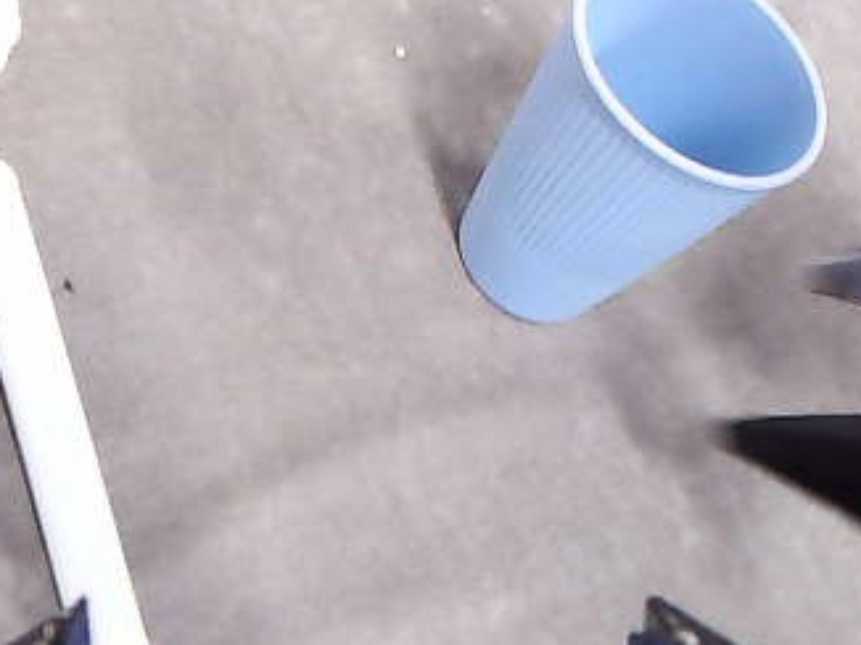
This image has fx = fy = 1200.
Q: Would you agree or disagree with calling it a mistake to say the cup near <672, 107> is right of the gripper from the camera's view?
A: Disagree
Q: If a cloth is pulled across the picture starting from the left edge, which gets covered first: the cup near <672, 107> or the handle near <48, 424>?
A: The handle
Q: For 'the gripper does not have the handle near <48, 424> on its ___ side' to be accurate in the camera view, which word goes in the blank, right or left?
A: Right
